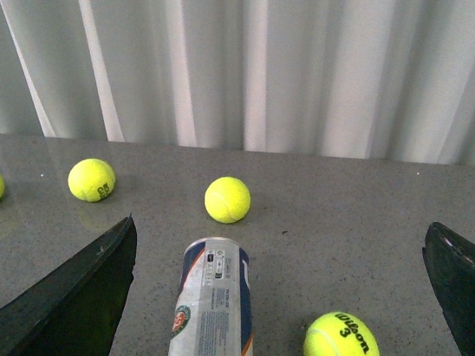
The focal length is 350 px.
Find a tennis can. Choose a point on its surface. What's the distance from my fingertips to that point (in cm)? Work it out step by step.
Where the fingertips would meet: pixel (273, 229), depth ≈ 10.0 cm
Tennis can: pixel (212, 321), depth ≈ 30.5 cm
Ahead = object depth − fingertip depth = 30.5 − 10.0 = 20.5 cm
Right of the fingertips ≈ -3.8 cm
Down from the fingertips ≈ 12.8 cm
Total distance = √(ahead² + right² + down²) = √(20.5² + (-3.8)² + 12.8²) = 24.5 cm
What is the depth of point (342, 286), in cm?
42.2
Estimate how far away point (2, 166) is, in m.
0.649
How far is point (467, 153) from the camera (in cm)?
69.1
